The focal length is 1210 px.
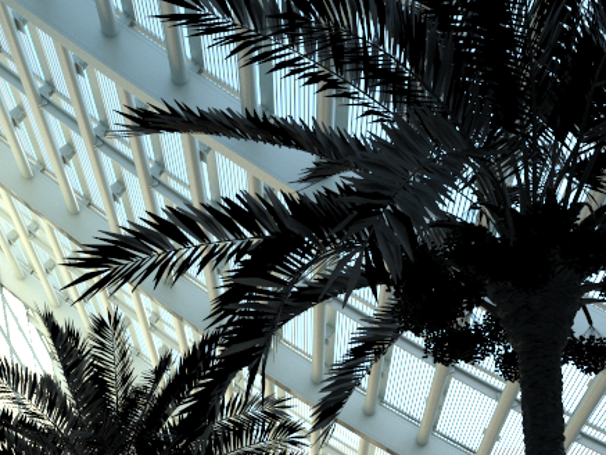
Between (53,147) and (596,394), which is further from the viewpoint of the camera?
(53,147)

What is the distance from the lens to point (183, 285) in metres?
20.0

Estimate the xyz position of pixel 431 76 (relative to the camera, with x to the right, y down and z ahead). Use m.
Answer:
(0.75, -0.84, 7.28)

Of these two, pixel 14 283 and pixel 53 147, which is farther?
pixel 14 283

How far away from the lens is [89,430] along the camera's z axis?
12.0 meters

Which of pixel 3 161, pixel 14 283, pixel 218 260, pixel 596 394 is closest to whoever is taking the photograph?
pixel 218 260

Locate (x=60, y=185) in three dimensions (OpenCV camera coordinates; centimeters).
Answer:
(-368, -56, 1987)

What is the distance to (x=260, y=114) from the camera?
14.3 meters

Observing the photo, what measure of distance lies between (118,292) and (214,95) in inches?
397

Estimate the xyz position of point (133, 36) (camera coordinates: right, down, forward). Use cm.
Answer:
(-184, -202, 1472)

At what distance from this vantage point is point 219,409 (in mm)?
12678

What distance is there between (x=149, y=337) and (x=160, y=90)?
9.69 m

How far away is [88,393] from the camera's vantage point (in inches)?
470

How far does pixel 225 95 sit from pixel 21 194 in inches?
292

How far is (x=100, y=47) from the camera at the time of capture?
1464 cm

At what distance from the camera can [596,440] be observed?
51.5ft

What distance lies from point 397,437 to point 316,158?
21.6 ft

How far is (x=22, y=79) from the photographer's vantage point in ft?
57.6

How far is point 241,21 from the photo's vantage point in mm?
7004

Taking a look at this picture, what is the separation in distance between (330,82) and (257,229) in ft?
3.03

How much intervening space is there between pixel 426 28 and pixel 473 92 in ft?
1.56

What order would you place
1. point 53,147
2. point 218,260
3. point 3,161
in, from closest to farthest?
1. point 218,260
2. point 53,147
3. point 3,161
